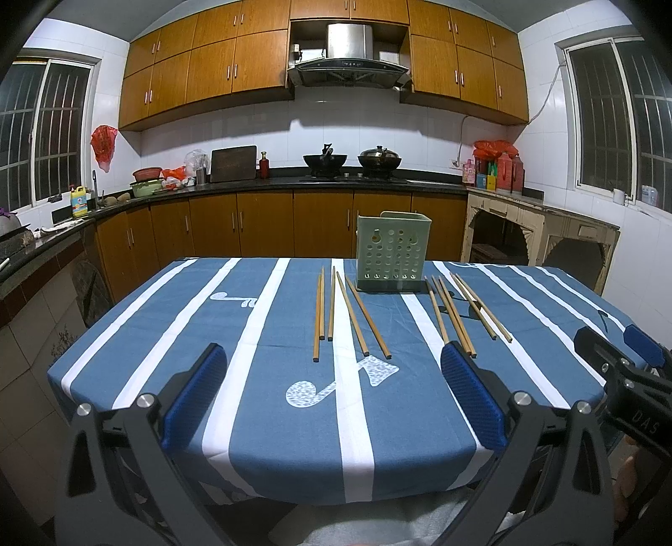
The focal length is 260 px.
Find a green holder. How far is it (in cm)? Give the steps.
Position in the image: (392, 251)
Edges: (356, 251), (426, 252)
Size in pixels = √((426 − 356)² + (252 − 251)²) = 70 px
Real size ≈ 13.0 cm
Depth = focal length × real size ÷ size in pixels = 260 × 13.0 ÷ 70 = 48.3 cm
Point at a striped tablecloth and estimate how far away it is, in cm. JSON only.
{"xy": [261, 412], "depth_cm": 22.8}
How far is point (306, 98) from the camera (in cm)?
176.1
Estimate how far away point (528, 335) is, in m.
0.333
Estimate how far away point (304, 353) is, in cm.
31.9
